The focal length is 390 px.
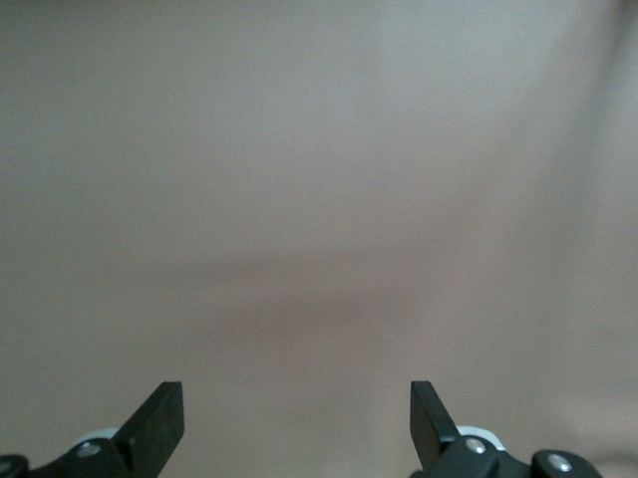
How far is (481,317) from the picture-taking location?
2.142 feet

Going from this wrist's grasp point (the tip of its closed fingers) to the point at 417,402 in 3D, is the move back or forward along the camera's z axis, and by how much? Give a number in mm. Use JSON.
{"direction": "back", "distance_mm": 26}

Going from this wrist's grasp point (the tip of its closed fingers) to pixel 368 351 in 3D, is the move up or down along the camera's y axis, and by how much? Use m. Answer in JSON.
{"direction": "down", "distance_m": 0.119}

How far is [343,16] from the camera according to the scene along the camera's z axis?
1.805ft

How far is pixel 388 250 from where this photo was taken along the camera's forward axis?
0.620 meters

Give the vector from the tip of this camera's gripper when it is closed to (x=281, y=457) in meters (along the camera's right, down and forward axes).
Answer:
(-0.061, 0.316, 0.513)

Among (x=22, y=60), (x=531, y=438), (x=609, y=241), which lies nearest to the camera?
(x=22, y=60)

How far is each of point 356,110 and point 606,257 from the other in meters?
0.490

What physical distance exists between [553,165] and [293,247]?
43.5 cm

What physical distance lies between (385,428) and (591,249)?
0.468 meters

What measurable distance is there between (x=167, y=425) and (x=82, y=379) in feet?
2.020

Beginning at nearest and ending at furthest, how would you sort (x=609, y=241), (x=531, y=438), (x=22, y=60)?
(x=22, y=60)
(x=609, y=241)
(x=531, y=438)

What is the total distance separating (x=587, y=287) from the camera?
2.151 ft

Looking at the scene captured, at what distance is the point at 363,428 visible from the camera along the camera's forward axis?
677mm

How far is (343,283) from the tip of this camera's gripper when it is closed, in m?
0.463

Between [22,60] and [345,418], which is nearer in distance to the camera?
[22,60]

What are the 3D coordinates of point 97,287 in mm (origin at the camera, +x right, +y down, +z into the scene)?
(-351, 69, 599)

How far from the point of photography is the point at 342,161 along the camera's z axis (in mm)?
589

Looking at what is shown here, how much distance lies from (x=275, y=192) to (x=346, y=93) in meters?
0.182

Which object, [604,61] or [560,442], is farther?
[560,442]

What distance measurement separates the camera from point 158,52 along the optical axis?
0.543m

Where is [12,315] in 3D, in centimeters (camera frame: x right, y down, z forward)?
(-48.4, 11.2, 59.8)

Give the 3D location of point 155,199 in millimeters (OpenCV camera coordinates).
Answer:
(-252, -66, 581)

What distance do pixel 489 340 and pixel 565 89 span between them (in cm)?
42.0

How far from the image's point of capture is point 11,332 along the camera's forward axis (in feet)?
1.979

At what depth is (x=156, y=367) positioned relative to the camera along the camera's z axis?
630 millimetres

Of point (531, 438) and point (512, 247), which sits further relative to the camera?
point (531, 438)
